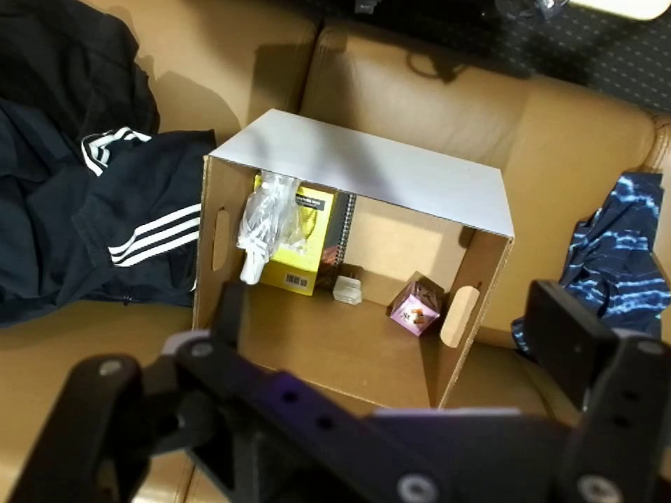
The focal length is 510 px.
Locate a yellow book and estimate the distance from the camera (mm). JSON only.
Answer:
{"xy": [295, 262], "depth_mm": 863}

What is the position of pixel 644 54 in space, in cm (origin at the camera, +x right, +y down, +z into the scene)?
(66.6, -42.8, 117.1)

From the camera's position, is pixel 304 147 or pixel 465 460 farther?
pixel 304 147

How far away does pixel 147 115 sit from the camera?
785 mm

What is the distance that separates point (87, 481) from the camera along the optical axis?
0.075m

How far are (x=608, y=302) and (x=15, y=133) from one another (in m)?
0.948

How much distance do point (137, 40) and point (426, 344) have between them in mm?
675

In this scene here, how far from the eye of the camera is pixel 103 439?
3.32 inches

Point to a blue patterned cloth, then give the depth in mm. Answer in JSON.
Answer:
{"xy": [619, 258], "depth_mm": 866}

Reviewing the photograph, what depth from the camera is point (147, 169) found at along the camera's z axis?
0.750m

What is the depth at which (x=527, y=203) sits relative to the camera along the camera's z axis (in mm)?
850

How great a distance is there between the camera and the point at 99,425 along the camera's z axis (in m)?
0.088

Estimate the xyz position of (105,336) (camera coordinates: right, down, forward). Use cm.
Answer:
(-38.2, 14.2, 82.7)

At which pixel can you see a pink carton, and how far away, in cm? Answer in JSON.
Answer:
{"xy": [416, 311], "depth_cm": 85.6}

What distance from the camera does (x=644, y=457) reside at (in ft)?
0.255

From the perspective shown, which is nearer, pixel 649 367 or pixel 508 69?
pixel 649 367

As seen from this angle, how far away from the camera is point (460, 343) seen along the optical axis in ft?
2.278

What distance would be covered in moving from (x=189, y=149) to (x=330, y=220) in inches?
9.98

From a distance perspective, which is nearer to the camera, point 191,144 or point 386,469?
point 386,469

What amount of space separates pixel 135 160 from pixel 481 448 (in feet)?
2.462

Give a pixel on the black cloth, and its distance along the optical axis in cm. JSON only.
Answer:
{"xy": [60, 63], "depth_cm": 74.0}
